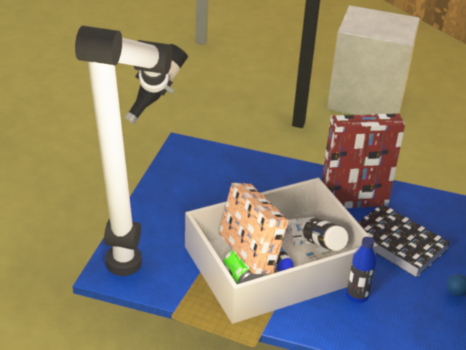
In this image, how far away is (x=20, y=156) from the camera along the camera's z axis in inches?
142.01

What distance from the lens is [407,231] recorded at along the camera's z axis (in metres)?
2.296

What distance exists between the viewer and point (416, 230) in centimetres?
230.0

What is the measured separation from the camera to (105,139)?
1838mm

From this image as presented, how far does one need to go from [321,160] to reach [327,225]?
5.152 ft

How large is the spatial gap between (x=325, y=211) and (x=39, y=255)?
1289mm

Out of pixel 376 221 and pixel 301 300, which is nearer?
pixel 301 300

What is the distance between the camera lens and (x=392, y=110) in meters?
3.921

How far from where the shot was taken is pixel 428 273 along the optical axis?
221.6 centimetres

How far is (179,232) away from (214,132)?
5.160 feet

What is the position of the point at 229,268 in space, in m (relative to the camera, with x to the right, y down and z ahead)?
(-0.008, 0.238, 2.124)

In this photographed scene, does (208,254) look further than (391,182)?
No

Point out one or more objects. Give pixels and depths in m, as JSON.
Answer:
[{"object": "box", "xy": [253, 228], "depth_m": 2.042}, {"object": "bottle", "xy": [362, 271], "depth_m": 2.050}]

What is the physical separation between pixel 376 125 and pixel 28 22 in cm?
285.8

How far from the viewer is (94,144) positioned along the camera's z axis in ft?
12.145

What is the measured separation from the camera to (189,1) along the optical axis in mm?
4874

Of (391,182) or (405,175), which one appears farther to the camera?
(405,175)

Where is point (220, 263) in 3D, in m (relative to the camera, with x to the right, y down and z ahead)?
(-0.029, 0.215, 2.032)
